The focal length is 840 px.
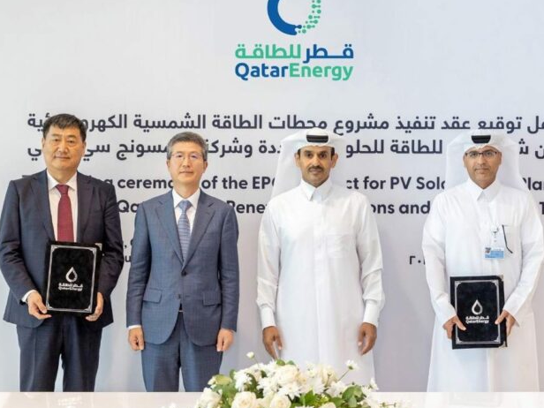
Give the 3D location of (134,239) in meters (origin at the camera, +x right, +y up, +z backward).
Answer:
(-0.74, -0.19, -4.56)

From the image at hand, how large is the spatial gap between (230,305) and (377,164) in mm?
1346

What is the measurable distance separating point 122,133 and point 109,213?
740 mm

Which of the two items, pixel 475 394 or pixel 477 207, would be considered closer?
pixel 475 394

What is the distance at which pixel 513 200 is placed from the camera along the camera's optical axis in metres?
4.73

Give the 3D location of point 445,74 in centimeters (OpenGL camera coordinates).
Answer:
(107, 79, -515)

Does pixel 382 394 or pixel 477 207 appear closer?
pixel 382 394

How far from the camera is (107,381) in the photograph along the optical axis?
518 centimetres

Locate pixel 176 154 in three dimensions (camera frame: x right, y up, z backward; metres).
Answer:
(-0.52, 0.26, -4.56)

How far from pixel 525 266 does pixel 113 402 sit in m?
2.80

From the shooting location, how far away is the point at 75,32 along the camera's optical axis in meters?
5.21

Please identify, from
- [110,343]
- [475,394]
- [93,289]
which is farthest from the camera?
[110,343]

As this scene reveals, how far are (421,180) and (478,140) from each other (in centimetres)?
57

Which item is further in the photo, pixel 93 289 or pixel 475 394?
pixel 93 289

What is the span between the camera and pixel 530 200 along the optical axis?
4.74 metres

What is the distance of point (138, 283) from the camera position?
178 inches

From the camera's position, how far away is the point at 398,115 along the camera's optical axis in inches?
203

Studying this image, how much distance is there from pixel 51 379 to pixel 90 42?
6.69ft

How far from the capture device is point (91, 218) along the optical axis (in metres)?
4.55

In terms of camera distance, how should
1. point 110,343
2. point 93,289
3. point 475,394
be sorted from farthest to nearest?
point 110,343, point 93,289, point 475,394

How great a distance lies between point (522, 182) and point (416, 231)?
2.32ft

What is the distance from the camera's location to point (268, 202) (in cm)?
512

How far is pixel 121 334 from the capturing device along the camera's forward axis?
5.17 meters
